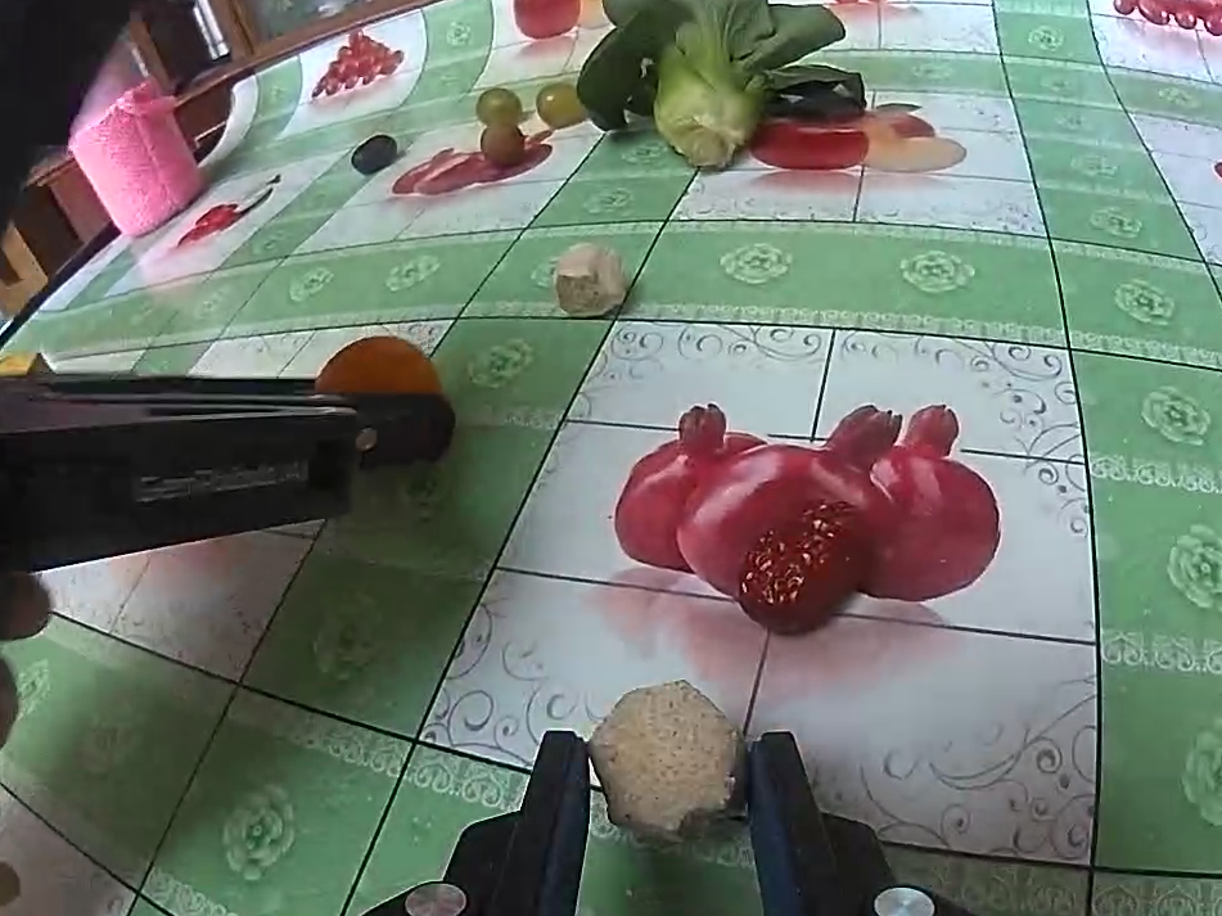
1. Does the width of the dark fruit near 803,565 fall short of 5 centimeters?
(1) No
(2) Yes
2
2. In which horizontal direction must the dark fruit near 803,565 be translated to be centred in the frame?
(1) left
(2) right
1
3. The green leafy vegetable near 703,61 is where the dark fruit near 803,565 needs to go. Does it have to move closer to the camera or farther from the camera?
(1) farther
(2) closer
1
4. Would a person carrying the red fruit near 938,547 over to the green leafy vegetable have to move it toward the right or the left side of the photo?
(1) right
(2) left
2
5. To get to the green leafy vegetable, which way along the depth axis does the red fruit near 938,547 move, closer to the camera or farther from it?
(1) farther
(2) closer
1
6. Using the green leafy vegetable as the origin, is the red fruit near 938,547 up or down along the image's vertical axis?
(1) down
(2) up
1
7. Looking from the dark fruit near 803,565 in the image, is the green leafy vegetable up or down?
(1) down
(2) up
2
